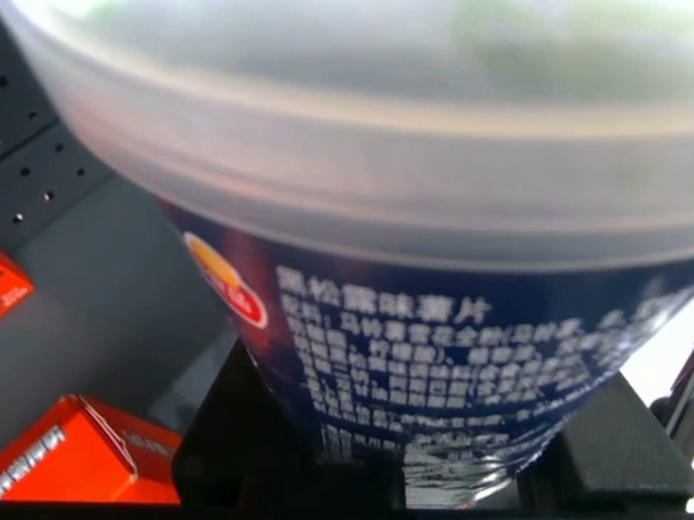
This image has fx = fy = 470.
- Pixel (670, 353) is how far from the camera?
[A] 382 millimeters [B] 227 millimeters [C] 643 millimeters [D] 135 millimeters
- A
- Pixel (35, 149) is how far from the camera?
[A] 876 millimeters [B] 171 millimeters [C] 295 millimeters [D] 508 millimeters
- C
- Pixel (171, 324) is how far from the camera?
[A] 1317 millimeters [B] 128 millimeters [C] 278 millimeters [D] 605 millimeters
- C
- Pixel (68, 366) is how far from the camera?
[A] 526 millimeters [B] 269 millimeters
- B
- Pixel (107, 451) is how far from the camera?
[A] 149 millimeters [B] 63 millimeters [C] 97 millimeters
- A
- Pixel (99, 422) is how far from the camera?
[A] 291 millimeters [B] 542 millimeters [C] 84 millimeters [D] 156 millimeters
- D
